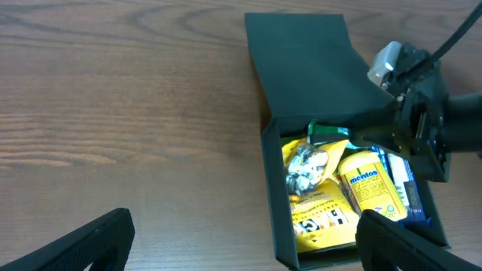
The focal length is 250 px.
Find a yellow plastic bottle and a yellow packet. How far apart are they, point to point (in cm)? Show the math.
Yellow plastic bottle: pixel (365, 178), depth ≈ 31.4 cm
Yellow packet: pixel (325, 217), depth ≈ 31.6 cm
Gap in the image plane ≈ 7.3 cm
Depth gap = 31.6 - 31.4 = 0.2 cm
Total distance = √(gap in the image plane² + depth gap²) = √(7.3² + 0.2²) = 7.3 cm
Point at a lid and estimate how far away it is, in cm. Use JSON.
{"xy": [312, 68], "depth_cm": 38.7}
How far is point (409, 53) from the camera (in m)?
0.23
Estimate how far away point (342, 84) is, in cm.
36.3
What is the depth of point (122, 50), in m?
0.40
